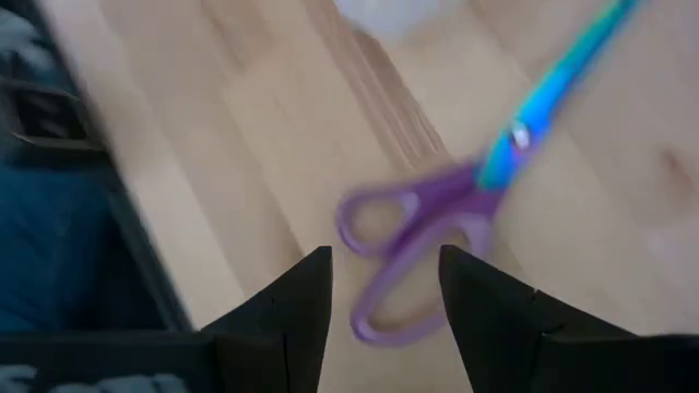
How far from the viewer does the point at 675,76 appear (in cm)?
14.4

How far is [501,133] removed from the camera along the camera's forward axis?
0.165 metres

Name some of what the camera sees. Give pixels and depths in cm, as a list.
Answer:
- purple-handled scissors (438,236): 17.3 cm

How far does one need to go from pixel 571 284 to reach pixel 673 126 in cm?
7.7

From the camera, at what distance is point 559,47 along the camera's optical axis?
0.157m

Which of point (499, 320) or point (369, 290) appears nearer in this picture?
point (499, 320)

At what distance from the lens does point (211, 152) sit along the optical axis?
0.711 feet

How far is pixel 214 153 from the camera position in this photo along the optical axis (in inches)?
8.50

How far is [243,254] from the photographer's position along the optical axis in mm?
212

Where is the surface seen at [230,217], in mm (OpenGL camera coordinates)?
(-73, -12, -214)

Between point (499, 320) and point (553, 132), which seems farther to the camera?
point (553, 132)

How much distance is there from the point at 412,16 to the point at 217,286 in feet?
0.617

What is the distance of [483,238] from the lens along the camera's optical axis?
168mm

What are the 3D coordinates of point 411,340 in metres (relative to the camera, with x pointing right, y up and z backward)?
(0.031, -0.072, -0.181)

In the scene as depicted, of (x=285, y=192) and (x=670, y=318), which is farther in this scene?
(x=285, y=192)

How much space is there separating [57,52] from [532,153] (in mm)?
321

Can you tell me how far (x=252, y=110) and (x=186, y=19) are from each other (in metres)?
0.077

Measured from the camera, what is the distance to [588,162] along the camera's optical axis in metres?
0.154
